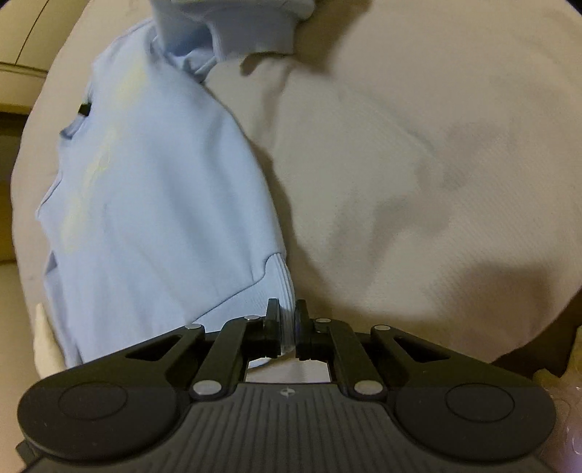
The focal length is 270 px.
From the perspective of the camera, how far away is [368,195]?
13.6cm

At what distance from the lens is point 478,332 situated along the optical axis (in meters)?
0.11

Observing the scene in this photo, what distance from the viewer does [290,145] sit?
15.4cm

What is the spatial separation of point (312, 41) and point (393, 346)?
181 millimetres

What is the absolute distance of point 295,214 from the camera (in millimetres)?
153

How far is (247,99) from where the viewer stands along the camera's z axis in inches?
6.53

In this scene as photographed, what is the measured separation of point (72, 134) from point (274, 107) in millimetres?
391

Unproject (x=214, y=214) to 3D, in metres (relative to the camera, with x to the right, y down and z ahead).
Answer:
(-0.046, -0.020, 0.164)

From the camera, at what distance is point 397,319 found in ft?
0.43

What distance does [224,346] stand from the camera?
7.4cm

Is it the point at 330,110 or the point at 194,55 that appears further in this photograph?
the point at 194,55

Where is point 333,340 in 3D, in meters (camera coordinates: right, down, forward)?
(0.014, 0.029, 0.081)

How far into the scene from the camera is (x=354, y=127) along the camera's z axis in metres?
0.14

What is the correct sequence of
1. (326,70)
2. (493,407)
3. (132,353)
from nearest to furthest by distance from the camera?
(493,407) → (132,353) → (326,70)

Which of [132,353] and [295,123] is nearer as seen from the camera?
[132,353]
